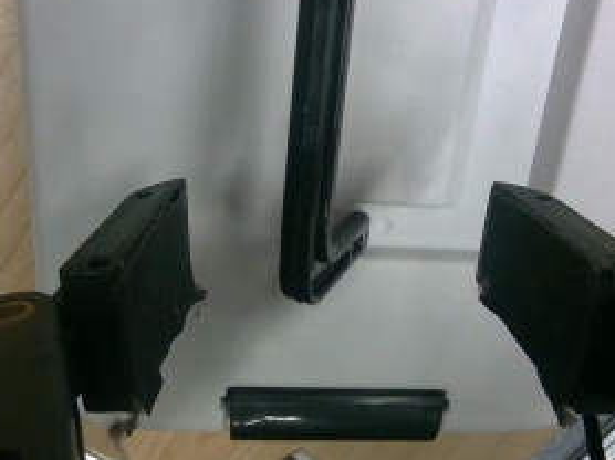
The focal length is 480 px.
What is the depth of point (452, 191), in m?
0.14
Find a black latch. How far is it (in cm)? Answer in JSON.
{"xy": [335, 412], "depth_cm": 15.2}
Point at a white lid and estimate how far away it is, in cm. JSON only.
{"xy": [155, 98], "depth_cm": 12.6}
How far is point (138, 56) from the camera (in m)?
0.12
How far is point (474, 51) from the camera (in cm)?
13.1
